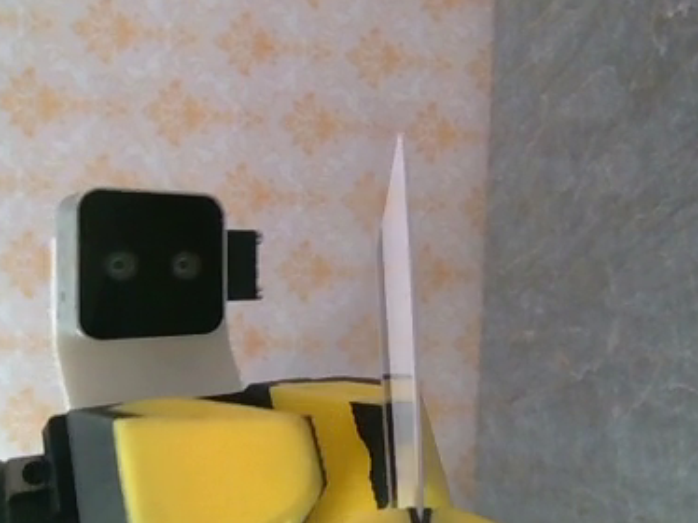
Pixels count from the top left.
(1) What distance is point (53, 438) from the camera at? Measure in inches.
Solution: About 7.2 inches from the camera.
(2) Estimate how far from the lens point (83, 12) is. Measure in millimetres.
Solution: It's 680 millimetres away.
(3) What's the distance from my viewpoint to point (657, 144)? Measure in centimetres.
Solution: 39.1 centimetres, roughly.
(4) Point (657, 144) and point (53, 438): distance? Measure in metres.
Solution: It comes to 0.337 metres.
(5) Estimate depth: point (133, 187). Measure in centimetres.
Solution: Maybe 69.4 centimetres.
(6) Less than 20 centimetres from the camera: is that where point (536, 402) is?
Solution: no
